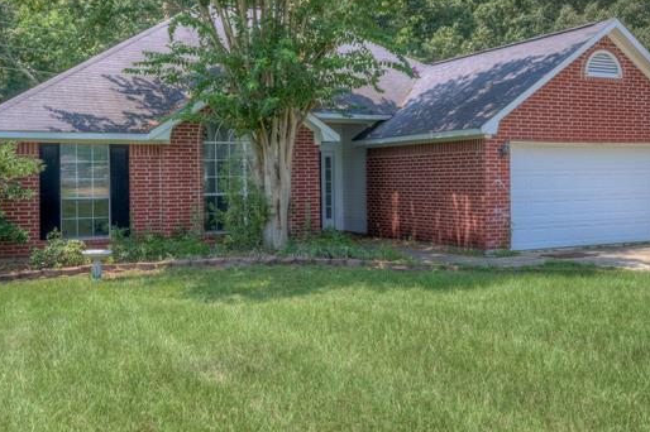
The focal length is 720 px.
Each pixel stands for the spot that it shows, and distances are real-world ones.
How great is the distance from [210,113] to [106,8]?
275 cm

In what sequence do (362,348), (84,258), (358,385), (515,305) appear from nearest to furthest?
(358,385)
(362,348)
(515,305)
(84,258)

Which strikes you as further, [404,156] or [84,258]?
[404,156]

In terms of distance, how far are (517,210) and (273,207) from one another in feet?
15.2

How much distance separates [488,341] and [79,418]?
3285 mm

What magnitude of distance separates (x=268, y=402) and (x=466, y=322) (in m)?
2.77

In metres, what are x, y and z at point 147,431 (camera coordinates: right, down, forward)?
(-1.03, 1.26, 4.34)

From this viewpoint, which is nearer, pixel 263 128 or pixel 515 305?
pixel 515 305

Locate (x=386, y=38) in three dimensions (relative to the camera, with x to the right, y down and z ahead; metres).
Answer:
(1.04, -2.97, 11.93)

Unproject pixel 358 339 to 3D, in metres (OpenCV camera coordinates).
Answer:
(0.30, 1.08, 6.34)

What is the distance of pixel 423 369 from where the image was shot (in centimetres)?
535

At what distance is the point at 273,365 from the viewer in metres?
5.60

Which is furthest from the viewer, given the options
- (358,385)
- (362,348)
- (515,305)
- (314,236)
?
(314,236)

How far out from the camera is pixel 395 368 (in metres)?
5.40

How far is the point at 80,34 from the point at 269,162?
5.03 meters

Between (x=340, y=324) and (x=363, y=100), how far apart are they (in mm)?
10771

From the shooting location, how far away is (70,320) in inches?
301

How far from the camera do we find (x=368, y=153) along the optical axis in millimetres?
16963

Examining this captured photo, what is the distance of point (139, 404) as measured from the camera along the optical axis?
15.7ft

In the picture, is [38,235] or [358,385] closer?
[358,385]

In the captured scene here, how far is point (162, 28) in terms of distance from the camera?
56.1 ft

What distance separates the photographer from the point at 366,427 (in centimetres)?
423

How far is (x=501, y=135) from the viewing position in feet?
42.6
